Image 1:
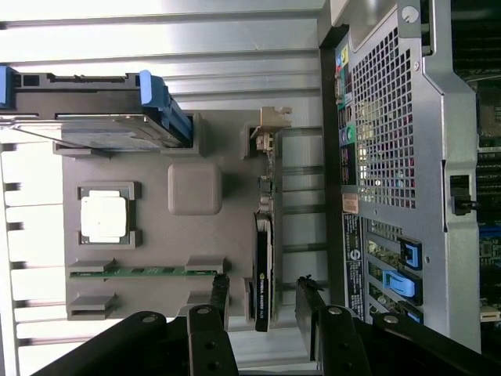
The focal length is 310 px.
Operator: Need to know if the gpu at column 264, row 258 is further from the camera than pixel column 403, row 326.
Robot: Yes.
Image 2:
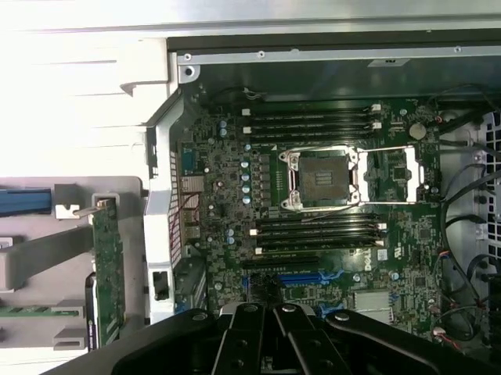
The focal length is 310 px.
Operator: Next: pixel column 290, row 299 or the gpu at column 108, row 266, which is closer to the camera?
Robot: The gpu at column 108, row 266.
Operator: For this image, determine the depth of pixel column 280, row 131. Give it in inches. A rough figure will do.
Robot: 14 inches.
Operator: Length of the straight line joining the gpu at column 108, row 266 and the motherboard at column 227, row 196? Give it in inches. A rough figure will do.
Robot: 6 inches.
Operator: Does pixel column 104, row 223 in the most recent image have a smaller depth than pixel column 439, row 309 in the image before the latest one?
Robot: No.
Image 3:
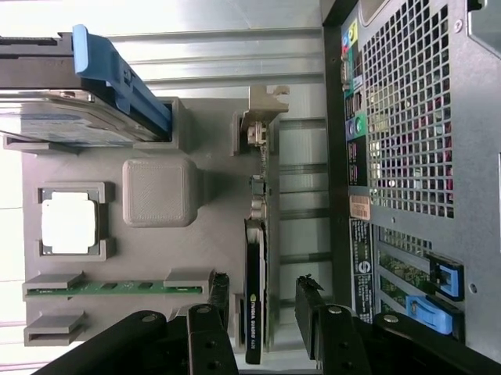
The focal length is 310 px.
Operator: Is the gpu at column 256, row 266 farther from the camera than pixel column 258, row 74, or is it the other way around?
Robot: Pixel column 258, row 74.
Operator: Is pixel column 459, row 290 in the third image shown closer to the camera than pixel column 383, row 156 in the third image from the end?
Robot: Yes.
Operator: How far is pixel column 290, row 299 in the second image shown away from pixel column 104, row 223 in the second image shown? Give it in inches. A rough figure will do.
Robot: 9 inches.
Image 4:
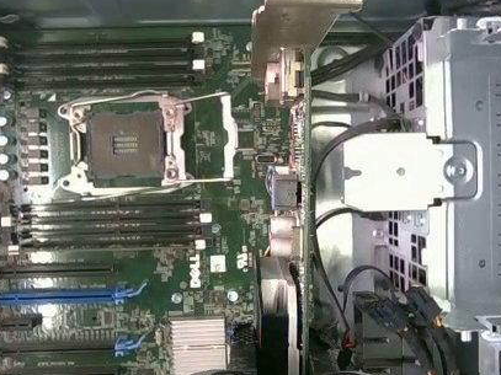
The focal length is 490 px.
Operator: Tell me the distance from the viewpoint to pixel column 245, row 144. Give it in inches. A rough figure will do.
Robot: 15 inches.
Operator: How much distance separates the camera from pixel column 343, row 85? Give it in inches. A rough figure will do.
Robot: 16 inches.
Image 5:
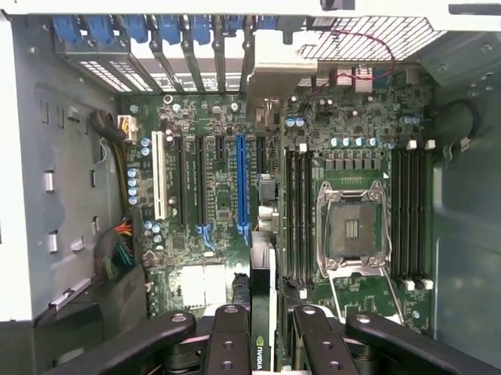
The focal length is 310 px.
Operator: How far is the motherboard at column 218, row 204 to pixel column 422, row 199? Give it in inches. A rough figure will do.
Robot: 9 inches.
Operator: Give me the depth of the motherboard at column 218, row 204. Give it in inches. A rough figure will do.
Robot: 12 inches.
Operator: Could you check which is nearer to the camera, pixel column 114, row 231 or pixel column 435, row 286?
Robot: Pixel column 114, row 231.
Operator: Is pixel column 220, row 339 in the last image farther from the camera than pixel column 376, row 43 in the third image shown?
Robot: No.
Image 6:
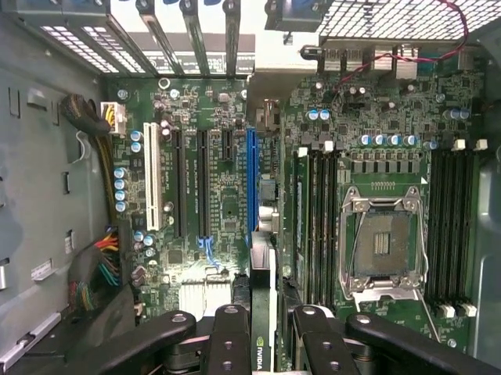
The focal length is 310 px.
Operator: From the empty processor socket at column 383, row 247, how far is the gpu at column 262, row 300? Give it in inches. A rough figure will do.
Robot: 7 inches.
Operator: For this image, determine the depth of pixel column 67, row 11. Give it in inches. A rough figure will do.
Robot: 6 inches.
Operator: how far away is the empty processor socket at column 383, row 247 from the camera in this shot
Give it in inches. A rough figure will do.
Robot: 11 inches.
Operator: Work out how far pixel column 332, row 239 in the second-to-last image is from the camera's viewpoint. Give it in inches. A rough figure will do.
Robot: 13 inches.
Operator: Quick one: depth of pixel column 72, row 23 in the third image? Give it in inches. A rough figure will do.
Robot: 10 inches.
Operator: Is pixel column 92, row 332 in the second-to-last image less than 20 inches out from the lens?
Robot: Yes.
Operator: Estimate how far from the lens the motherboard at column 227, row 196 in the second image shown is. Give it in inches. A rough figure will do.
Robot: 14 inches.
